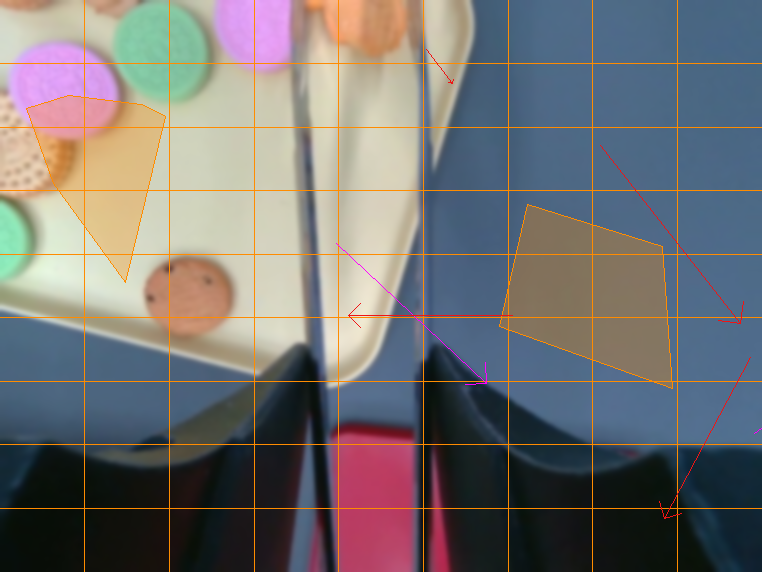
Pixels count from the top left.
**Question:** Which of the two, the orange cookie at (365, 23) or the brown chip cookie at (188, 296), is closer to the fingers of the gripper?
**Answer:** Looking at the orange cookie at (365, 23) and the brown chip cookie at (188, 296), the one closer to the robot's fingers is the brown chip cookie.

